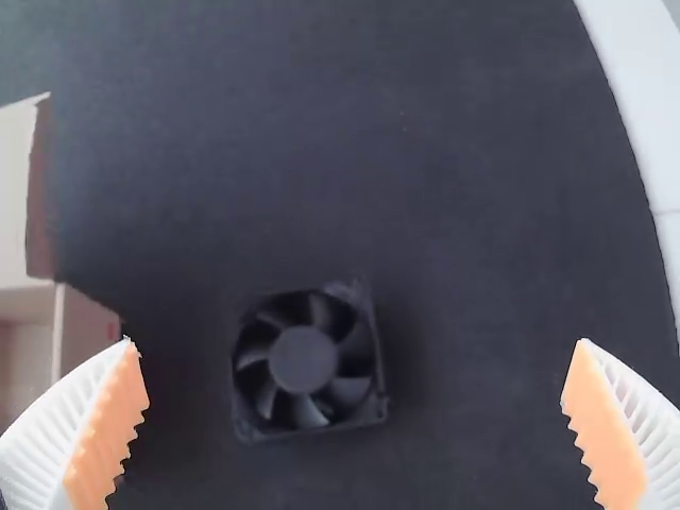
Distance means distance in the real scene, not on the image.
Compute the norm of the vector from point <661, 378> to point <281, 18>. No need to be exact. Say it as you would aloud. four hundred forty millimetres
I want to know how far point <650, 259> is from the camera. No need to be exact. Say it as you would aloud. three hundred eighty-six millimetres
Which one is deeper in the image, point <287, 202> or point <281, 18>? point <281, 18>
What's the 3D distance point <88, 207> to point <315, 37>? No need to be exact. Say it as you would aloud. two hundred forty-two millimetres
